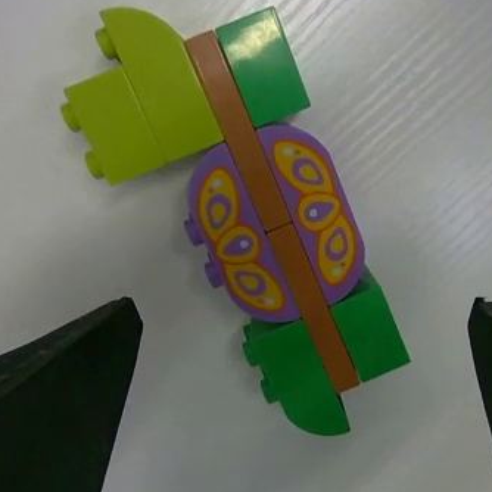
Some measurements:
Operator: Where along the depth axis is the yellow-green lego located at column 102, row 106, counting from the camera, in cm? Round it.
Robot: 17
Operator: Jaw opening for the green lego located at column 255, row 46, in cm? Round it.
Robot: 2
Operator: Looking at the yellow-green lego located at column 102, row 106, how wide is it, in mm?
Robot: 18
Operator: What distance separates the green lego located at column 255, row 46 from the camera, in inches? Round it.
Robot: 7
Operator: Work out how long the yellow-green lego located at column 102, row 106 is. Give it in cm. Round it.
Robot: 3
